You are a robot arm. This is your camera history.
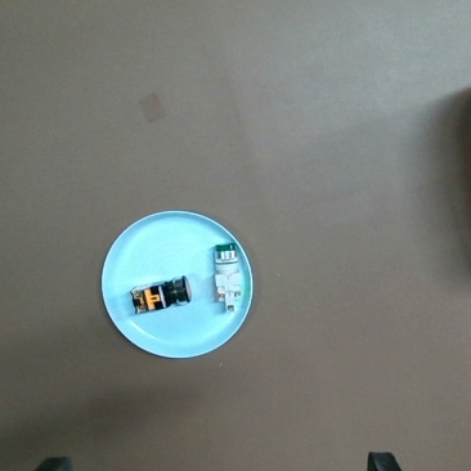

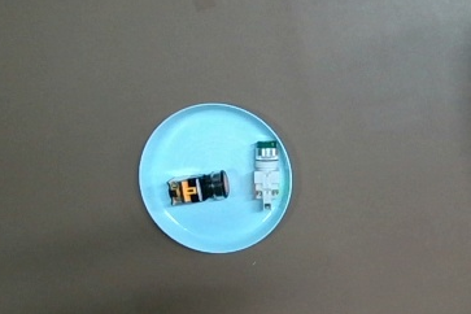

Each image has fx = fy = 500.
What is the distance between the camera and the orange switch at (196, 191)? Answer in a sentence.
The scene depth at the orange switch at (196, 191) is 61.3 cm.
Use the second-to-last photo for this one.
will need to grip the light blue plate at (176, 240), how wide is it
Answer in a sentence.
For the light blue plate at (176, 240), the width is 18.6 cm.
